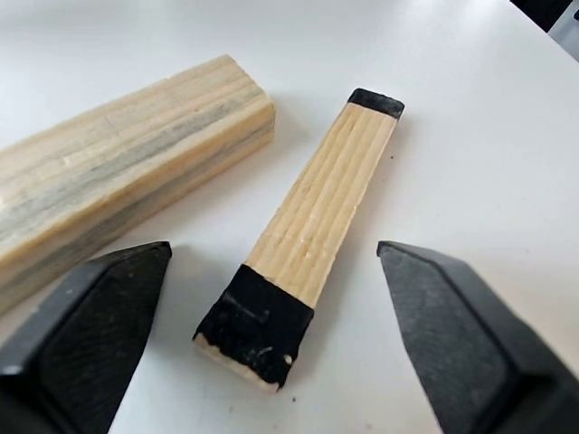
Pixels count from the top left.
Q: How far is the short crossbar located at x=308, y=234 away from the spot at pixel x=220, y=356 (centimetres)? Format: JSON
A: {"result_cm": 4.6}
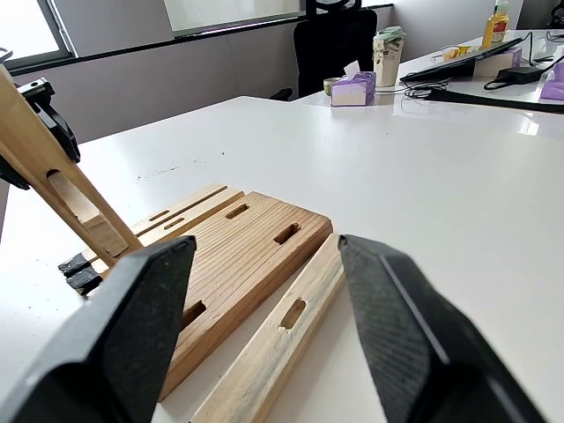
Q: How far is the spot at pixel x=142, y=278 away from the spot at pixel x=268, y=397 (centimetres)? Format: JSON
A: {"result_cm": 12.6}
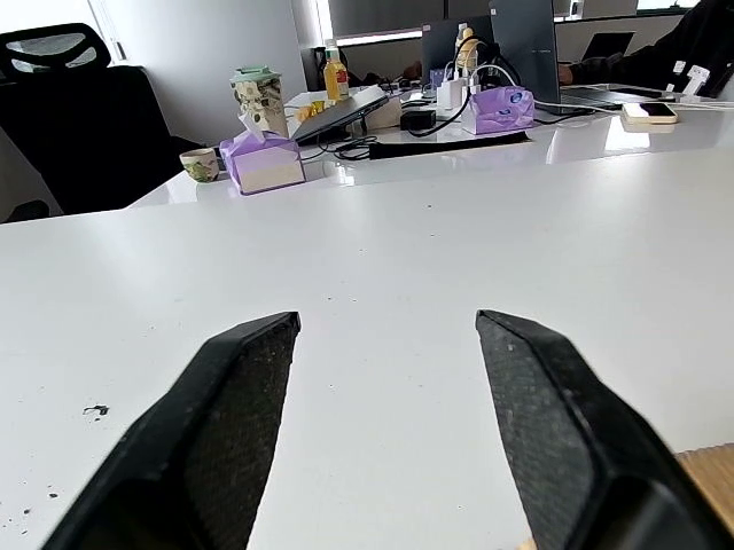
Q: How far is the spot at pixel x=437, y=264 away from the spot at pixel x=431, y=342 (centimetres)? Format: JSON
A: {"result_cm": 11.3}
